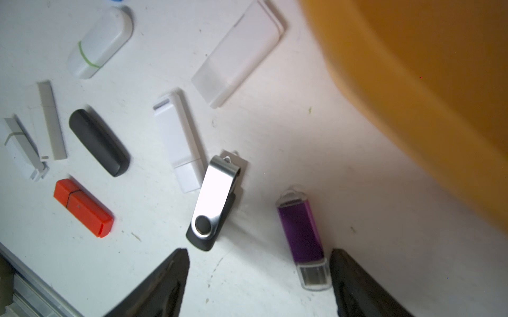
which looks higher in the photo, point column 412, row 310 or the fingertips In the photo, the fingertips appear higher than point column 412, row 310.
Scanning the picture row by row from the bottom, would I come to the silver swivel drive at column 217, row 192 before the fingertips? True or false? False.
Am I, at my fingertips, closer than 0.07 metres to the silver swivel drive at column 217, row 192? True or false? true
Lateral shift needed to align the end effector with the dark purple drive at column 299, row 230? Seen from the wrist camera, the dark purple drive at column 299, row 230 is offset from the fingertips by 0.023 metres right.
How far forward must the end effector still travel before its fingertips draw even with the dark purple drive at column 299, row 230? Along where the gripper points, the separation between its tips and the dark purple drive at column 299, row 230 is 0.005 metres.
